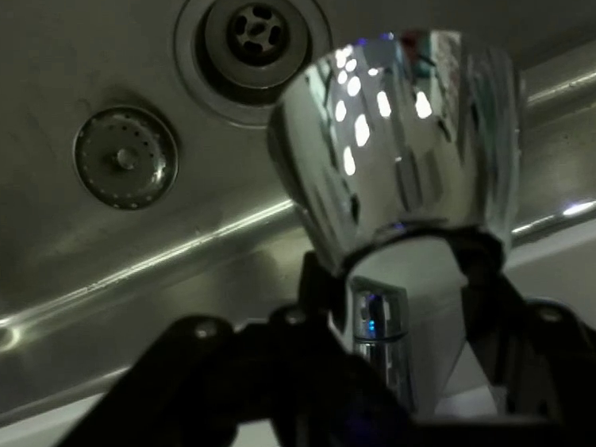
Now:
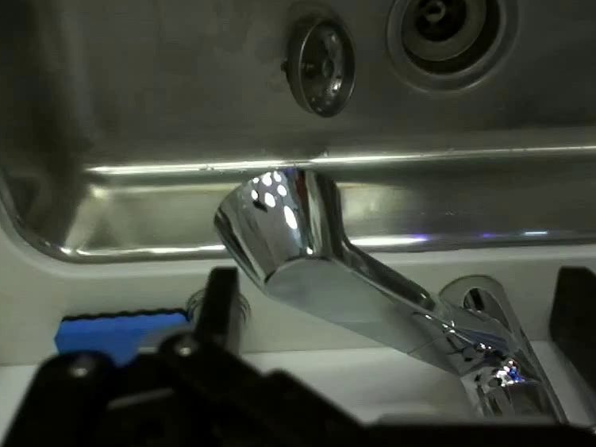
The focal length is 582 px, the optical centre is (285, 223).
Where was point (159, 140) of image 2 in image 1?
[44, 273]
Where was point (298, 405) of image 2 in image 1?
on the gripper
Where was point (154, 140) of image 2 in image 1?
[40, 275]
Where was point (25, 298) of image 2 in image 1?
out of view
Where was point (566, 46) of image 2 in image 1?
[401, 10]
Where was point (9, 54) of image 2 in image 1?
out of view
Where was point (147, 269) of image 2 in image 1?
[23, 431]
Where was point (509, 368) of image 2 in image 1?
out of view
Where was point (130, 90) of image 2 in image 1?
out of view
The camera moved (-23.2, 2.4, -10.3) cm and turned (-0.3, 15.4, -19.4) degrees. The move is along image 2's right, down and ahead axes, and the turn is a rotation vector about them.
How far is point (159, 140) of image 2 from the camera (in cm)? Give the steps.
In image 1: (44, 273)
Lens distortion: small
With the camera's turn undone = (44, 273) rotated by (0.3, -15.4, 19.4) degrees = (-168, 152)
Shift in x = -168 - 159 = -327 px
Pixels from centre = -168 - 285 = -453 px
Depth = (focal length * move right - pixels from centre * move ahead) / shift = (582 * (-23.2) - (-453) * (-10.3)) / (-327) = (-13502.4 - 4665.9) / (-327) = -18168.3 / (-327) = 55.6 cm
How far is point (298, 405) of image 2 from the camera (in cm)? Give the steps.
In image 1: it moves with the camera, so can't triangulate
Estimated depth ≈ 9.1 cm
